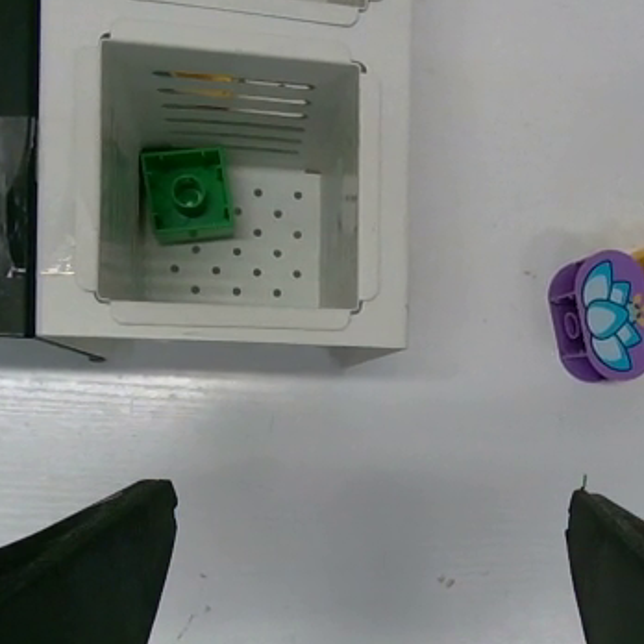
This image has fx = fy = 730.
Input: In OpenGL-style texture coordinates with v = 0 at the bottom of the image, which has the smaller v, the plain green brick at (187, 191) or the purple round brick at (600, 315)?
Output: The purple round brick
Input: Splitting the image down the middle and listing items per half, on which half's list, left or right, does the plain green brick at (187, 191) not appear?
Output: Right
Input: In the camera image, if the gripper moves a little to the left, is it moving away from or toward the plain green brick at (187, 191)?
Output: Toward
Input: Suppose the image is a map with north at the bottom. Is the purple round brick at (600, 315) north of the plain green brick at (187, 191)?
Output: Yes
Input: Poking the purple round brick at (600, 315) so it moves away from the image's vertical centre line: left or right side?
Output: Left
